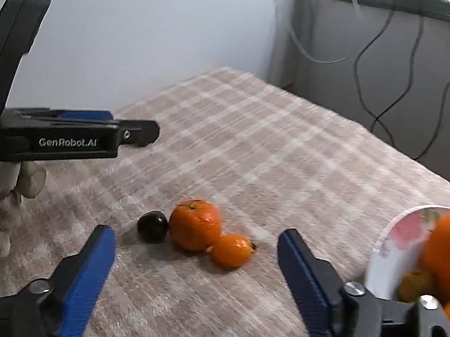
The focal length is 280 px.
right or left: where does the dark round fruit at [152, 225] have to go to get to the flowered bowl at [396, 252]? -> Right
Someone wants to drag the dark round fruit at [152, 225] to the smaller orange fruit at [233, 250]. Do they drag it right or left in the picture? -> Right
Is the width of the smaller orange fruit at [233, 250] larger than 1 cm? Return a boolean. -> True
